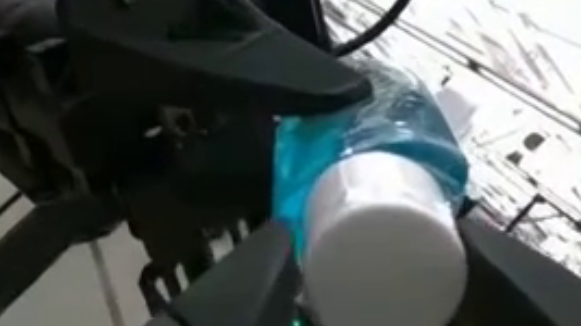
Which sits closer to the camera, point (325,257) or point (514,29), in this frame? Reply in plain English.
Looking at point (325,257) and point (514,29), the camera sits closer to point (325,257).
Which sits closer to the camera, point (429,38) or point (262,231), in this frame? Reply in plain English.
Looking at point (429,38) and point (262,231), the camera sits closer to point (262,231).
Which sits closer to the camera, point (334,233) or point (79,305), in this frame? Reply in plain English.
Looking at point (334,233) and point (79,305), the camera sits closer to point (334,233).
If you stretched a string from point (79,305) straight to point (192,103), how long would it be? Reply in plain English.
Measured point to point, point (79,305) and point (192,103) are 3210 mm apart.
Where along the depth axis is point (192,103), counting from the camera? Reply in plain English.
The distance between the camera and point (192,103) comes out to 186 mm.
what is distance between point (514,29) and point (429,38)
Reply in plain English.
The distance separating point (514,29) and point (429,38) is roughly 673 mm.
